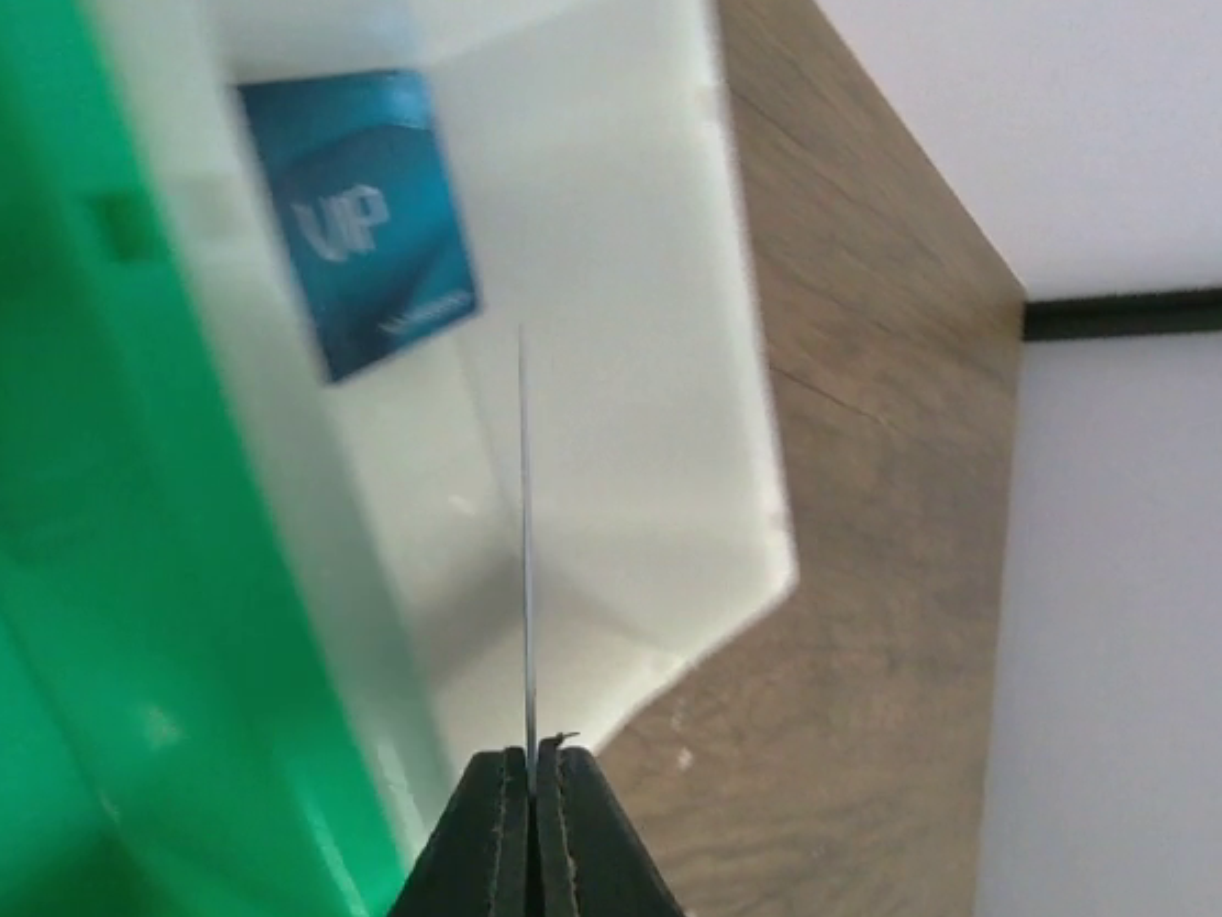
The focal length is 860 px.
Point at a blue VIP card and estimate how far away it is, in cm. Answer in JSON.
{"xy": [350, 148], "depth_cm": 17.6}
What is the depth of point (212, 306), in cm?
8.9
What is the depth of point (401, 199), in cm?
18.7
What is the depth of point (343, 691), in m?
0.105
